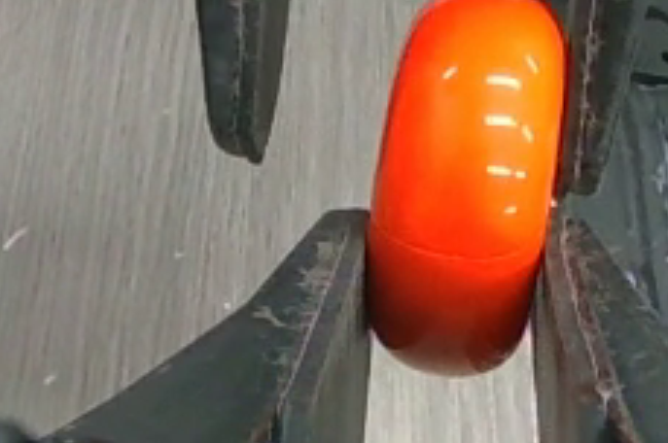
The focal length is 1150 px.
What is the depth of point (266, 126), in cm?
15.1
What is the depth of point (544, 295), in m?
0.12
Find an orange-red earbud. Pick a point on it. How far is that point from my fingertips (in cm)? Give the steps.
Where the fingertips would meet: pixel (441, 236), depth ~ 14.9 cm
Orange-red earbud: pixel (479, 85), depth ~ 12.7 cm
Ahead = object depth - fingertip depth = 12.7 - 14.9 = -2.2 cm
Right of the fingertips ~ 0.5 cm
Down from the fingertips ~ -1.9 cm
Distance = sqrt(ahead**2 + right**2 + down**2) = sqrt((-2.2)**2 + 0.5**2 + (-1.9)**2) = 2.9 cm
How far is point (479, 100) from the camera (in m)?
0.13
